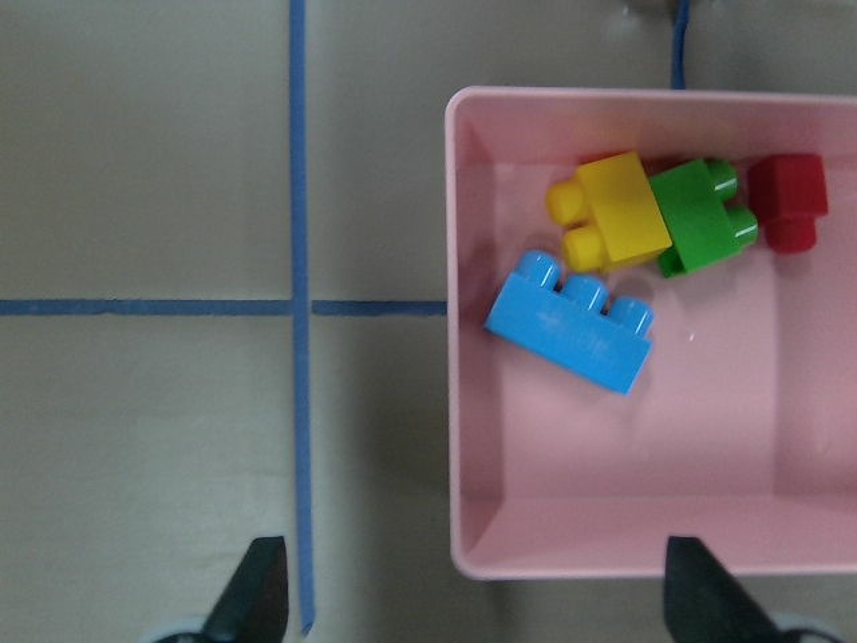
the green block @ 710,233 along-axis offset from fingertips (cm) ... 21.0
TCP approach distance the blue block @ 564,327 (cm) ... 20.5
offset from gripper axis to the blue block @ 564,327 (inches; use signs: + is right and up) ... (2.5, 1.3)
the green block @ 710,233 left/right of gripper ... right
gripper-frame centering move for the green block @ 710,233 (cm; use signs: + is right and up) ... (14.9, 8.8)
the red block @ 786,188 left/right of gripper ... right
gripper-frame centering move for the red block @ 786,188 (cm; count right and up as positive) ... (19.7, 11.5)
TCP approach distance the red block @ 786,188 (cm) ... 21.8
